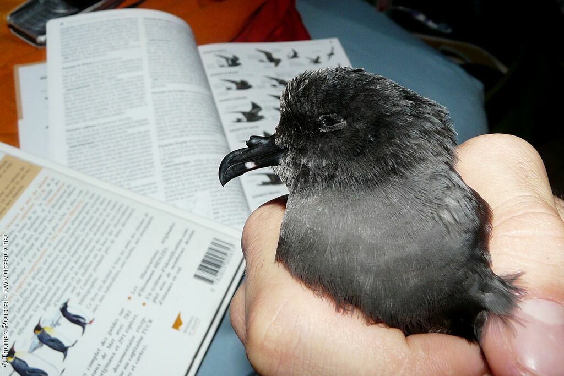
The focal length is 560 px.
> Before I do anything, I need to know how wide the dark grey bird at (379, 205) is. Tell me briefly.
It measures about 44 millimeters.
